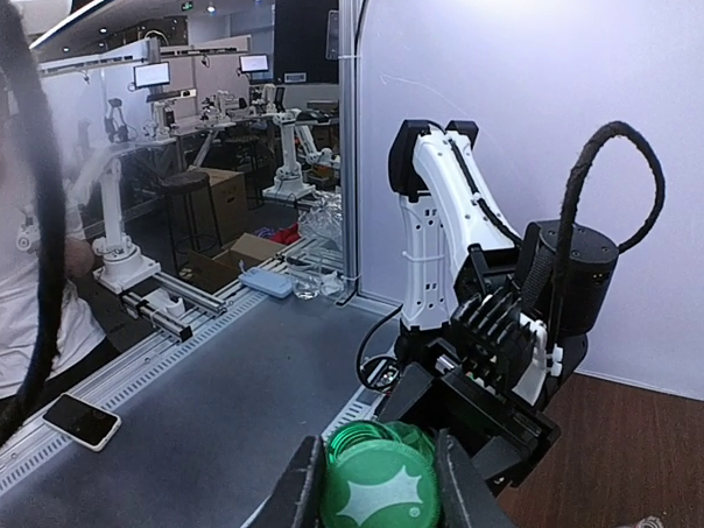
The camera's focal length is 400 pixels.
**whats the distance to the green cap from the gripper fingers**
13 mm.

